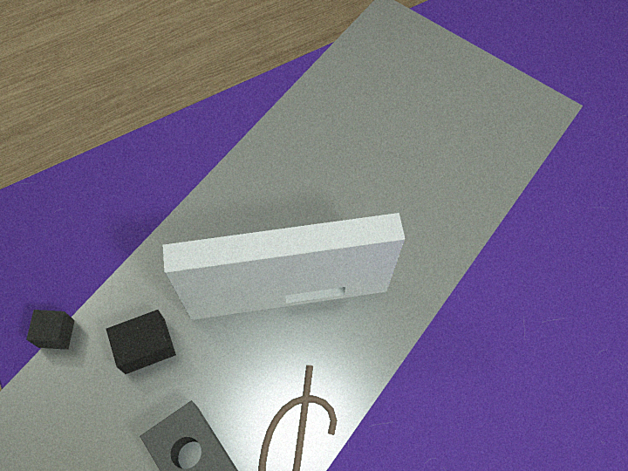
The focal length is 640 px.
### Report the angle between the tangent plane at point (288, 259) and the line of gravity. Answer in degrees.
1 deg.

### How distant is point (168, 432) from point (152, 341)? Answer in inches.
2.8 in.

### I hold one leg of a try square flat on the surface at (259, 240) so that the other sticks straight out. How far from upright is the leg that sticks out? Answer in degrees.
0 deg.

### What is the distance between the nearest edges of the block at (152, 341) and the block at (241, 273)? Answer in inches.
0.8 in.

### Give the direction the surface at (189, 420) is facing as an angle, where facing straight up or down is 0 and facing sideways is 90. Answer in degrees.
0 deg.

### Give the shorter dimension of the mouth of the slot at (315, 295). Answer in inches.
0.8 in.

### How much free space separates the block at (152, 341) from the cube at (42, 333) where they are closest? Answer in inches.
1.4 in.

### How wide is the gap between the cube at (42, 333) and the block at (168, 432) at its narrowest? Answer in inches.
4.1 in.

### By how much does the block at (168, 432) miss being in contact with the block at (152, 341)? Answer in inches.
1.8 in.

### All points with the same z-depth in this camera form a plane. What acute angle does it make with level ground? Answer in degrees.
25 deg.

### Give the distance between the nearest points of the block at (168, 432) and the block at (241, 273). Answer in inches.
2.9 in.

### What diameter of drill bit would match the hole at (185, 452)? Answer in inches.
0.9 in.

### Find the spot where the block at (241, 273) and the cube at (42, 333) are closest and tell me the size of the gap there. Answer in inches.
3.8 in.

